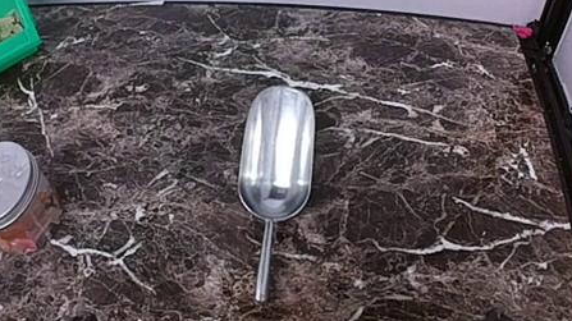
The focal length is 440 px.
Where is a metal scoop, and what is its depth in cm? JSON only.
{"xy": [278, 142], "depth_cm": 34.8}
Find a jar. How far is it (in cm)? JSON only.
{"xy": [8, 200], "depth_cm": 30.4}
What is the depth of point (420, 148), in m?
0.403
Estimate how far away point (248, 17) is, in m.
0.557
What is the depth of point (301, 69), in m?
0.484
